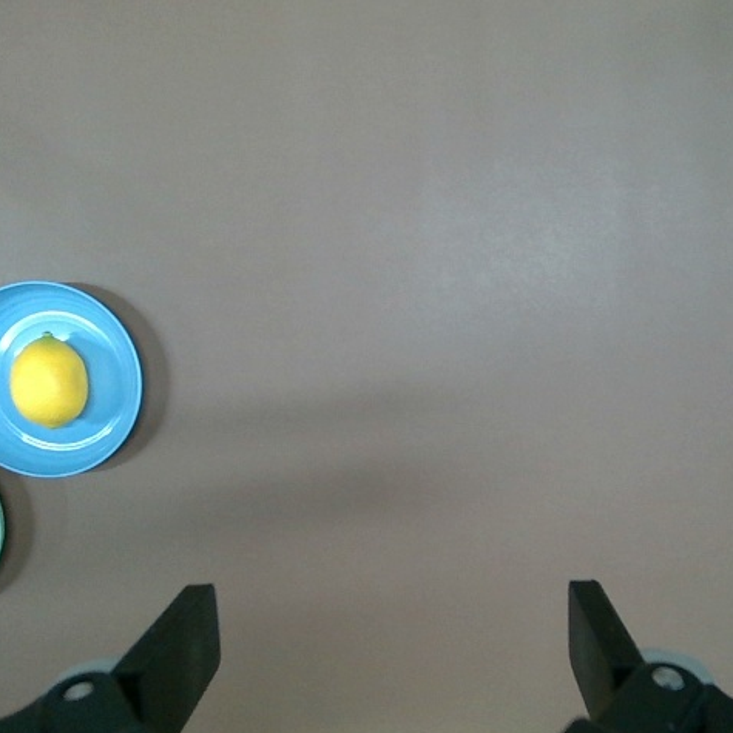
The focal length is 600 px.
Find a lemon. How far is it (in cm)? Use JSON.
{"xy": [48, 378], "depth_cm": 55.2}
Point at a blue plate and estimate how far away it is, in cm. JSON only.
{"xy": [17, 312], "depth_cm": 59.4}
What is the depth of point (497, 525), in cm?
62.7
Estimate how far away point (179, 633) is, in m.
0.127
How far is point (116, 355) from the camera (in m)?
0.599
